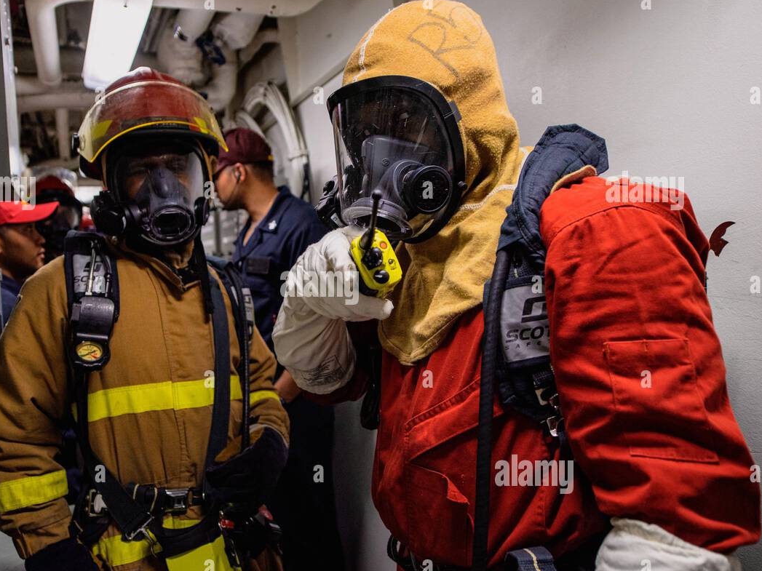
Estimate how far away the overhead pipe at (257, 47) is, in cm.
407.0
